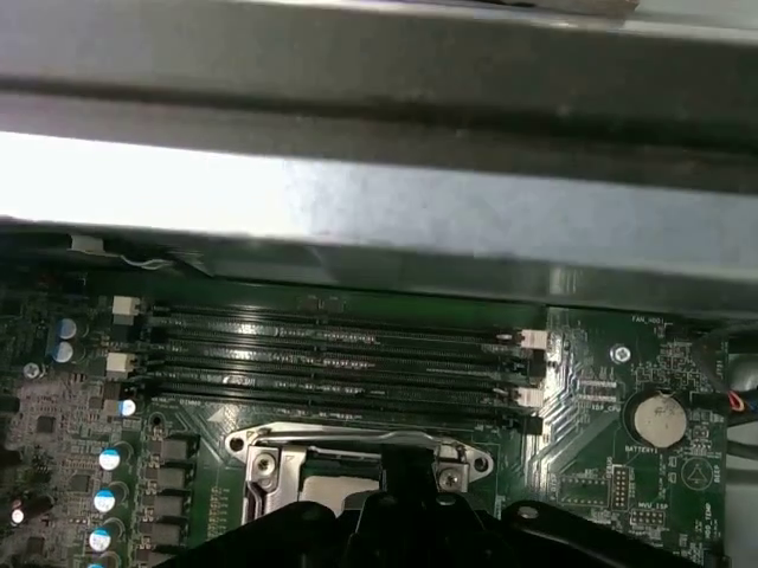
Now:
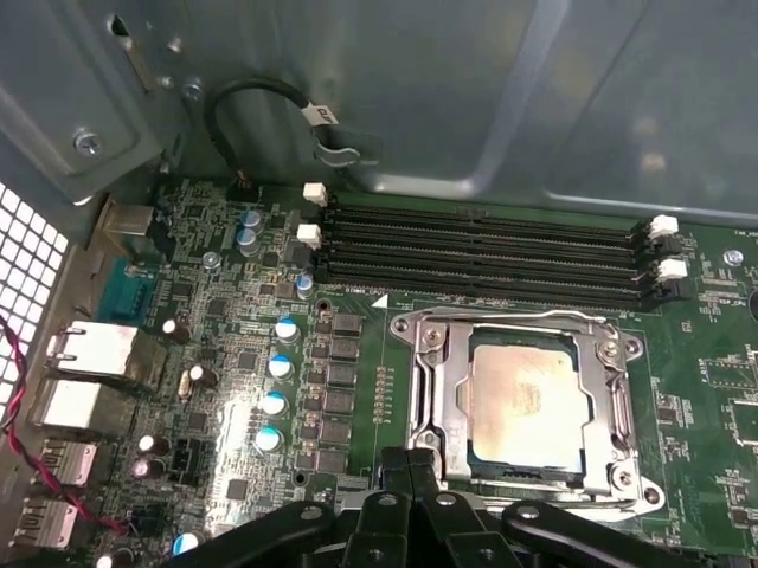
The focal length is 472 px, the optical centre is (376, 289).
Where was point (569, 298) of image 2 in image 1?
[421, 409]
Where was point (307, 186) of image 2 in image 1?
[117, 300]
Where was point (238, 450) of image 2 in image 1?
out of view
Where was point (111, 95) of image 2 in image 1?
out of view
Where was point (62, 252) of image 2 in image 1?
out of view
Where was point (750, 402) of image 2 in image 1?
[596, 520]
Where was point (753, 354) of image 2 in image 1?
[613, 468]
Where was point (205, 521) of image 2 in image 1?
out of view
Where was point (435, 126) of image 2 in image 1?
[240, 253]
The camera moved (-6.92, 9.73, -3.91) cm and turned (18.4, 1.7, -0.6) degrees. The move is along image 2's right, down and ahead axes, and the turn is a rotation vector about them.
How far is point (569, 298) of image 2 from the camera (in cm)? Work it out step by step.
In image 1: (421, 409)
Lens distortion: small
Without the rotation = (421, 409) rotated by (-18.4, -1.7, 0.6) degrees = (410, 592)
Shift in y = 592 - 298 = 294 px
Pixels from centre = 592 - 289 = 303 px
Depth = (focal length · move down - pixels from centre · move ahead) / shift = (472 · 9.73 - 303 · (-3.91)) / 294 = (4592.56 - (-1184.73)) / 294 = 5777.29 / 294 = 19.7 cm
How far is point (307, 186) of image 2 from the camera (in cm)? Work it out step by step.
In image 1: (117, 300)
Lens distortion: small
Without the rotation = (117, 300) rotated by (-18.4, -1.7, 0.6) degrees = (81, 457)
Shift in y = 457 - 186 = 271 px
Pixels from centre = 457 - 289 = 168 px
Depth = (focal length · move down - pixels from centre · move ahead) / shift = (472 · 9.73 - 168 · (-3.91)) / 271 = (4592.56 - (-656.88)) / 271 = 5249.44 / 271 = 19.4 cm
